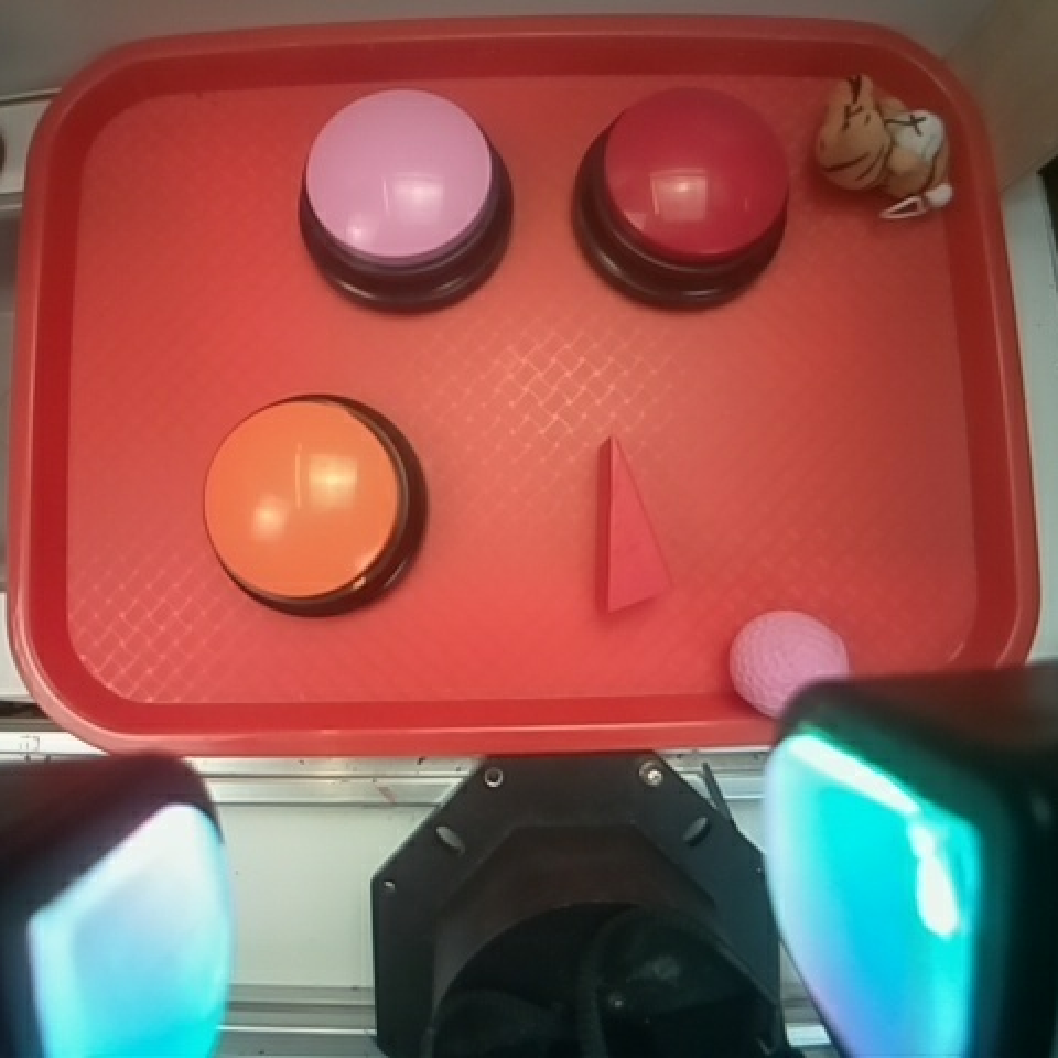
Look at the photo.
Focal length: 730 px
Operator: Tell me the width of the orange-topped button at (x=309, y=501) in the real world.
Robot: 7.9 centimetres.
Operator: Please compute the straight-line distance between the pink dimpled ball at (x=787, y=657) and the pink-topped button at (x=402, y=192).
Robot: 22.7 centimetres.
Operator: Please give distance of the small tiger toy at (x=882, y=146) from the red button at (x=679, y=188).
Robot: 9.1 centimetres.
